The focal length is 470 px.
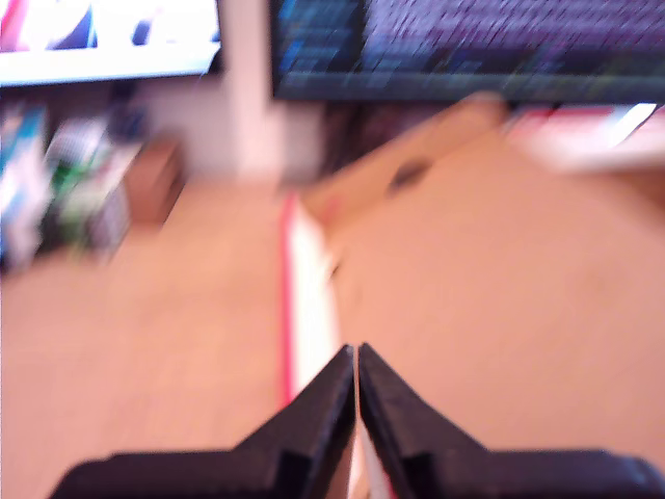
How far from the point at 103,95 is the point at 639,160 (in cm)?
56.4

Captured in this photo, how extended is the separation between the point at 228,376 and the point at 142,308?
0.357ft

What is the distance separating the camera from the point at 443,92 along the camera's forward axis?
471 millimetres

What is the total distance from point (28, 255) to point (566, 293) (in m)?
0.432

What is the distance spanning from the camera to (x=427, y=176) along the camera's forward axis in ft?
1.449

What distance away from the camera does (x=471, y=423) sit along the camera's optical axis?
22.3 centimetres

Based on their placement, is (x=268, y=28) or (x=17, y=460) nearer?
(x=17, y=460)

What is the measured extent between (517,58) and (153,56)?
1.179 feet

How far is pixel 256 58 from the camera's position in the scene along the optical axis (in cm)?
54.0

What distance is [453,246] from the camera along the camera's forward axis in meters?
0.336

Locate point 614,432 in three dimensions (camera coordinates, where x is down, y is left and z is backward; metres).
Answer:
(0.069, -0.106, -0.186)

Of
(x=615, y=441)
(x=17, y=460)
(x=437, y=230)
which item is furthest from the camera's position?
(x=437, y=230)

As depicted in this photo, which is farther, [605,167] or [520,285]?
[605,167]

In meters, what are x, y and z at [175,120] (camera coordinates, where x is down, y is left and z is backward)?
(-0.167, 0.202, -0.565)

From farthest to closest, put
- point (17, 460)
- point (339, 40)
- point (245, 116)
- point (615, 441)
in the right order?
point (245, 116) → point (339, 40) → point (17, 460) → point (615, 441)

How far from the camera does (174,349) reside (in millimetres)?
329

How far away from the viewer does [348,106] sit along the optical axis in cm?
47.2

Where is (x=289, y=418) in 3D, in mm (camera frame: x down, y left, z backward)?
(31, 11, -90)

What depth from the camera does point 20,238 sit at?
40.5 cm

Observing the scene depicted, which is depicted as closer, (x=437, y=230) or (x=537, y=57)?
(x=437, y=230)

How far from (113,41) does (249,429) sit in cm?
39.6

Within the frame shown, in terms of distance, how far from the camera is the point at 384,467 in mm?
89

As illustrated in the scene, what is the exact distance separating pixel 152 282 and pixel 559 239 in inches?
12.46
